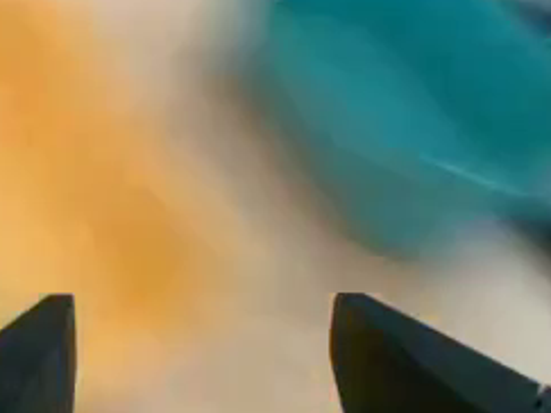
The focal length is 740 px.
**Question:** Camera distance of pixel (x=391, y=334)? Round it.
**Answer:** Estimated at 4 in.

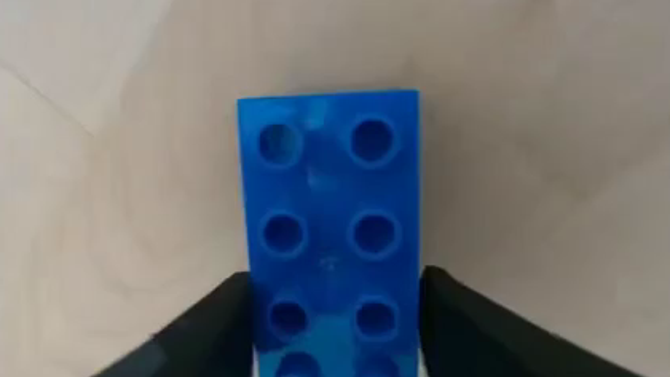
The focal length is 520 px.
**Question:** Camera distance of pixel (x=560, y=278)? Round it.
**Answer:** Estimated at 5 in.

